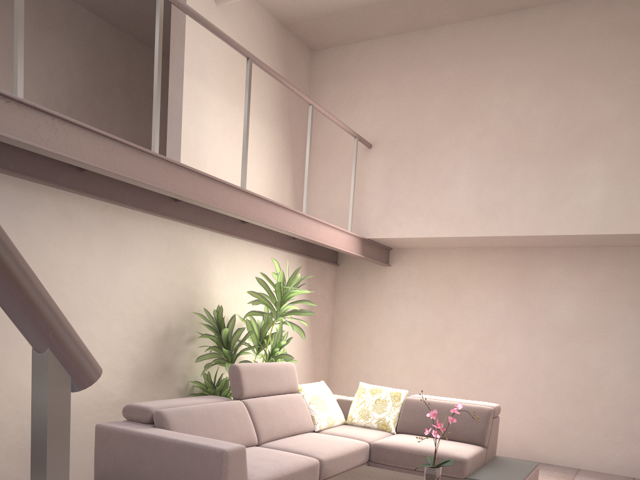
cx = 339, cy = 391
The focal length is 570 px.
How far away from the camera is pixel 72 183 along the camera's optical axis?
3.76 metres

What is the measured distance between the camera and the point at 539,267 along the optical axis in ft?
19.3

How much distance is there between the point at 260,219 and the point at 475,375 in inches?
119

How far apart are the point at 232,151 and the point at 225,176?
0.25 meters

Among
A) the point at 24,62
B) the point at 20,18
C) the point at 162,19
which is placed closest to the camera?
the point at 20,18

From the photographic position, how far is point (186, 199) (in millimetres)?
3747

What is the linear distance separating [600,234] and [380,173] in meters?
2.27

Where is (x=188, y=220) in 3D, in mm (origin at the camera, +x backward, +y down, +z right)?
(-4720, -1420, -1256)

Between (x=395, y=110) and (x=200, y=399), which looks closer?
(x=200, y=399)

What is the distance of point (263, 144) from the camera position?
565 centimetres

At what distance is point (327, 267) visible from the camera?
6.82 metres

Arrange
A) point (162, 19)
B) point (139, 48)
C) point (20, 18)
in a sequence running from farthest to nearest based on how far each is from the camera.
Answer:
point (139, 48)
point (162, 19)
point (20, 18)

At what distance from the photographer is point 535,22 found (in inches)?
202

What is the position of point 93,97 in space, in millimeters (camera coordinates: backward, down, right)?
(-5851, -3032, -2538)

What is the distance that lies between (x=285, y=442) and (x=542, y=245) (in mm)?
3454

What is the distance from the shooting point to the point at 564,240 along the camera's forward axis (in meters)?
5.41

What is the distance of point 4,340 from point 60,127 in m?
1.35

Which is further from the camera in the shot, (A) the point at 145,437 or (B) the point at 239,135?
(B) the point at 239,135

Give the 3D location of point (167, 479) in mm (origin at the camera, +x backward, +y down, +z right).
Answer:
(-3108, 484, -940)

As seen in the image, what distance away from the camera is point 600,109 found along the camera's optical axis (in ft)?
16.1

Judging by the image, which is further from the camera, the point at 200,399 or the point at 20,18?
the point at 200,399

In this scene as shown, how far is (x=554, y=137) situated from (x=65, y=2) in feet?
15.9

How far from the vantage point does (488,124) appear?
17.6 ft
